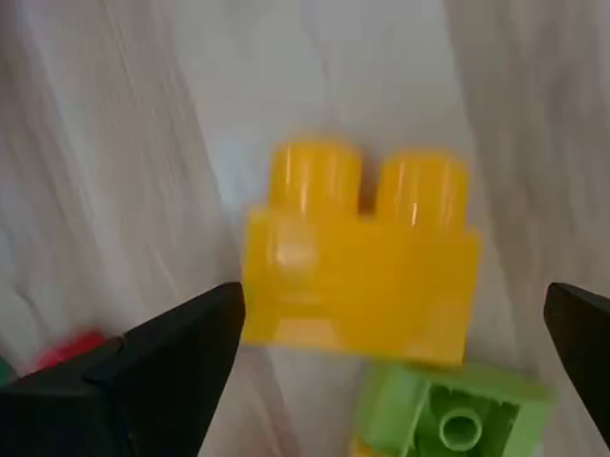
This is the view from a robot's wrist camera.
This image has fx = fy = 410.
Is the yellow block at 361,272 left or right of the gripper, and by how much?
The side offset from the fingertips to the yellow block at 361,272 works out to 1.1 cm left.
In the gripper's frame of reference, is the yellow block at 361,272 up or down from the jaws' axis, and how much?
The TCP, moving up or down in the tool frame to center on the yellow block at 361,272, needs to go 0.8 cm up.
